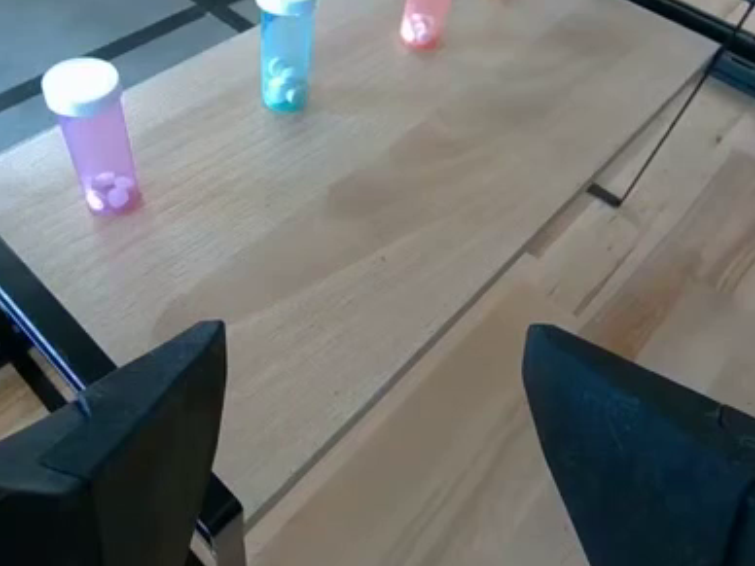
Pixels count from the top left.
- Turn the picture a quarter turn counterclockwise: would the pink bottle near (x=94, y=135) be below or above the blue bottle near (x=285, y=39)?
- below
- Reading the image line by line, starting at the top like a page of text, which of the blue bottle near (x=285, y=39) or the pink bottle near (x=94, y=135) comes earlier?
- the blue bottle
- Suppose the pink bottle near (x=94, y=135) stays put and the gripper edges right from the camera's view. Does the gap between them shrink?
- no
